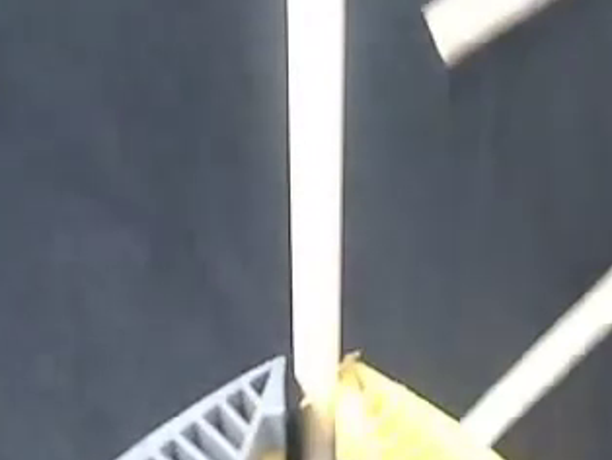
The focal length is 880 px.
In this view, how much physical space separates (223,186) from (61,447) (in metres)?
0.083

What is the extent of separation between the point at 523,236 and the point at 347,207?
0.147 ft

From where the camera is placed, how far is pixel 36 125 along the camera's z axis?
0.802 feet

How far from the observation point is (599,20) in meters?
0.216

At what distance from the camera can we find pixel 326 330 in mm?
131

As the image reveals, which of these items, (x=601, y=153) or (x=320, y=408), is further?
(x=601, y=153)

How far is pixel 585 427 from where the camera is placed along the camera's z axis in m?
0.212

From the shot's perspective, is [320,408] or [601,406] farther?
[601,406]

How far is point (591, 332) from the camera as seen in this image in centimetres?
21.3

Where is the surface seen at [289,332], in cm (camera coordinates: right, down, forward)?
(-0.4, 2.7, 22.9)

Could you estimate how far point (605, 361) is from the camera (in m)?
0.212

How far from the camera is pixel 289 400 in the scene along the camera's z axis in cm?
12.3

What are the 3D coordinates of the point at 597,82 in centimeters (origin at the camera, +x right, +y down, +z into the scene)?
(7.2, -3.6, 21.6)

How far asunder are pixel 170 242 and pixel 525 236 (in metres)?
0.092

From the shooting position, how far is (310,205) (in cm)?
12.9

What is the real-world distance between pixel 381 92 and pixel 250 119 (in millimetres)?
35

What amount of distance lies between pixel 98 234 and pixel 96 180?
1.5cm

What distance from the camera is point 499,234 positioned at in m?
0.220

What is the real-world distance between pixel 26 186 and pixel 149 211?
35 mm

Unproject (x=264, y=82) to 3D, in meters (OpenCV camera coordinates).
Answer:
(-0.011, -0.038, 0.232)

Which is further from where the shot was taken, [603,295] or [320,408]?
[603,295]
